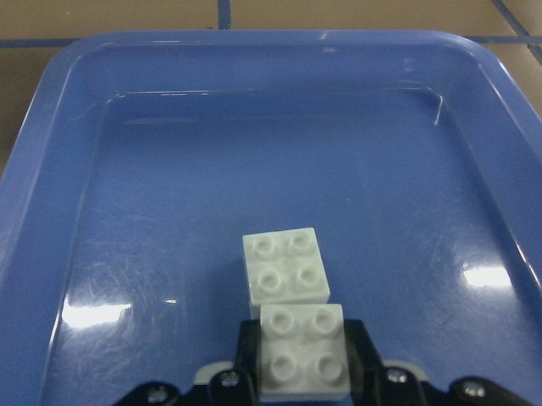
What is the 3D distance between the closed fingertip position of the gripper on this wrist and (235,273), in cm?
4.4

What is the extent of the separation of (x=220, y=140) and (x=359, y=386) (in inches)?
6.01

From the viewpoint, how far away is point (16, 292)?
0.151 m

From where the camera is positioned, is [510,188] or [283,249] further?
[510,188]

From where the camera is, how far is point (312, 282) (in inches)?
6.20

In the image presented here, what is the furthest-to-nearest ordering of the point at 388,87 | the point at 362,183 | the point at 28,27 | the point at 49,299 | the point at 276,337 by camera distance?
the point at 28,27, the point at 388,87, the point at 362,183, the point at 49,299, the point at 276,337

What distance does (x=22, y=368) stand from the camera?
14.6 cm

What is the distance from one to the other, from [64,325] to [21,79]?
7.02 inches

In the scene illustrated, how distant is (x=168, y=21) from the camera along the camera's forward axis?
303mm

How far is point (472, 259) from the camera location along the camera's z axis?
192 millimetres

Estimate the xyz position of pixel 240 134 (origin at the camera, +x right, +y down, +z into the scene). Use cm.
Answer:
(-1.9, -4.0, 23.4)

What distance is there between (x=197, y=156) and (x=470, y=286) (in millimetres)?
155

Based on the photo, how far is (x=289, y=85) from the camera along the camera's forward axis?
256 millimetres

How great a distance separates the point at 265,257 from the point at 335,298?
0.039m

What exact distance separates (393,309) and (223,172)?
111 millimetres

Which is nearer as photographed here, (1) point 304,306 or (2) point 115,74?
(1) point 304,306

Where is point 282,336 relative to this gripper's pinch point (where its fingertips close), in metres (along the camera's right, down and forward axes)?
(-0.008, -0.009, -0.017)

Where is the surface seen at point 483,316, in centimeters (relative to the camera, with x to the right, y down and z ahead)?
(9.4, 5.1, 17.5)

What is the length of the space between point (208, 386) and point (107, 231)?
109 mm

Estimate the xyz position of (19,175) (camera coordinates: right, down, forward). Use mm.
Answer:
(-111, -12, 171)

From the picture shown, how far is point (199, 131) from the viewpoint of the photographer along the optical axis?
9.20 inches

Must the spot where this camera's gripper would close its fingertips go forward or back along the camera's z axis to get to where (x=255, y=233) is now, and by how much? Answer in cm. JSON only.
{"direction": "forward", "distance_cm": 3.5}

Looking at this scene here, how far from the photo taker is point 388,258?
19.0cm

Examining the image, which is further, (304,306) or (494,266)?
(494,266)

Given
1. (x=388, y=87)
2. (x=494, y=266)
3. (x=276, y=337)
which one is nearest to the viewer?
(x=276, y=337)

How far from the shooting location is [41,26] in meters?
0.292

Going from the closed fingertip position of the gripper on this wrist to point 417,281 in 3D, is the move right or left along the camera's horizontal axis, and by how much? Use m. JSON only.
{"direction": "right", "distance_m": 0.056}
